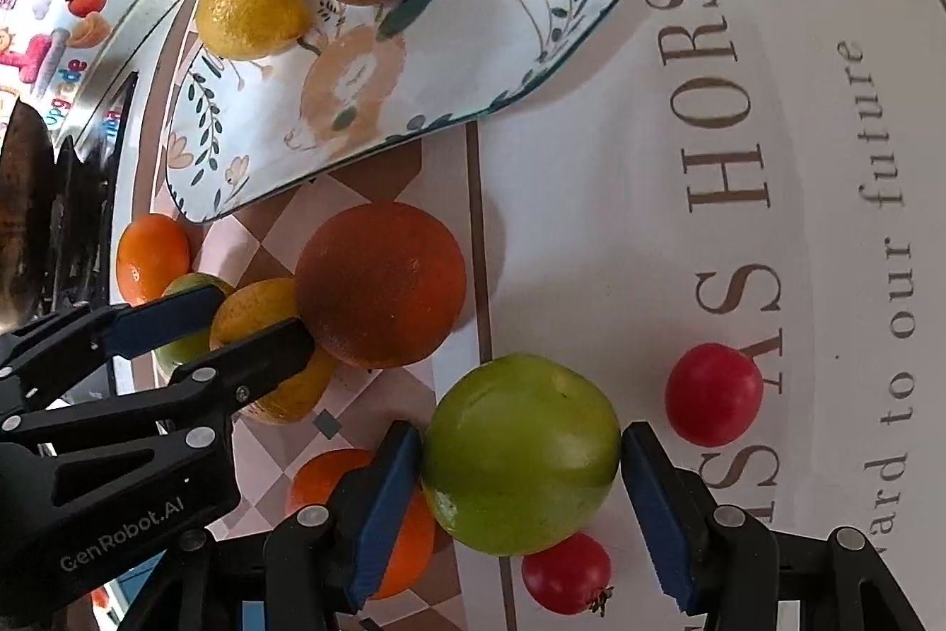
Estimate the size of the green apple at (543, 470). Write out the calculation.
Actual size: about 4.6 cm
Edge pixels: (434, 415), (603, 500)
Size in the image = sqrt((603 - 434)^2 + (500 - 415)^2) = 189 px
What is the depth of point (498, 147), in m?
0.148
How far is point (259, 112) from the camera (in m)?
0.183
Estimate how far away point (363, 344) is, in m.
0.117
